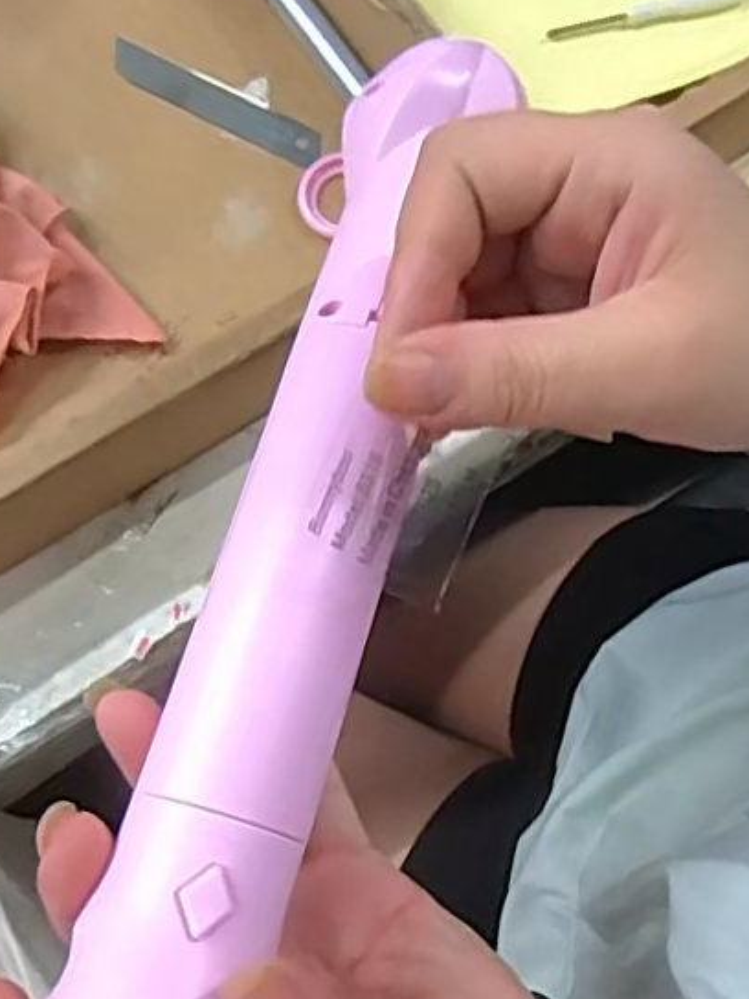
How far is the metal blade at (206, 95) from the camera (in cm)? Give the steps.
Opposite edges: (114, 54), (322, 154)
Real size ~ 9.4 cm
Size in the image = sqrt((322 - 114)**2 + (154 - 54)**2) = 231 px
Focal length ~ 1040 px
Distance from the camera = focal length * real size / size in the image = 1040 * 9.4 / 231 = 42.3 cm
